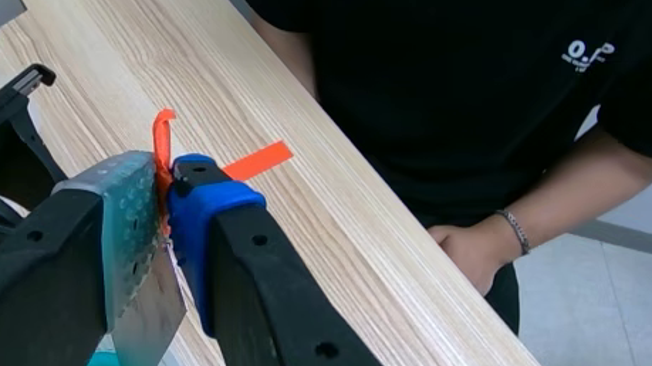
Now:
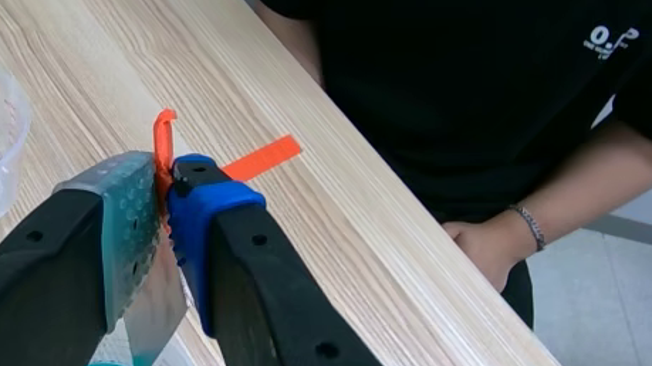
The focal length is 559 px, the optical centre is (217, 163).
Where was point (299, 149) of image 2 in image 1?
[290, 154]
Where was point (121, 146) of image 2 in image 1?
[122, 148]
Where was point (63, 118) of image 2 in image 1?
[69, 123]
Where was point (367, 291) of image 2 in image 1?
[351, 287]
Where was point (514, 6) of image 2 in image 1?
[492, 21]
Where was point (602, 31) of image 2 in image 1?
[579, 46]
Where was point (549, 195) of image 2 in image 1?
[534, 200]
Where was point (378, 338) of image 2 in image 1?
[361, 330]
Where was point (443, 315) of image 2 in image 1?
[424, 311]
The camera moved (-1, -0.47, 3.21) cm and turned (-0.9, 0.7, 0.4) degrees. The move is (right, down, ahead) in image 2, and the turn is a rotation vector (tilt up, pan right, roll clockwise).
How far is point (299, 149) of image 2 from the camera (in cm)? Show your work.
In image 1: (290, 154)
Lens distortion: small
Without the rotation = (290, 154) rotated by (0.9, -0.7, -0.4) degrees = (283, 145)
Parallax in x = 283 - 299 = -16 px
Pixels from centre = 283 - 217 = 66 px
Depth = (focal length * move right - pixels from centre * move ahead) / parallax = (559 * (-1) - 66 * 3.21) / (-16) = (-559 - 211.86) / (-16) = -770.86 / (-16) = 48.2 cm
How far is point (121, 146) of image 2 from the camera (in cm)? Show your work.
In image 1: (122, 148)
Lens distortion: small
Without the rotation = (122, 148) rotated by (0.9, -0.7, -0.4) degrees = (115, 140)
Parallax in x = 115 - 121 = -6 px, too small to triangulate
Estimated depth ~ 44.5 cm
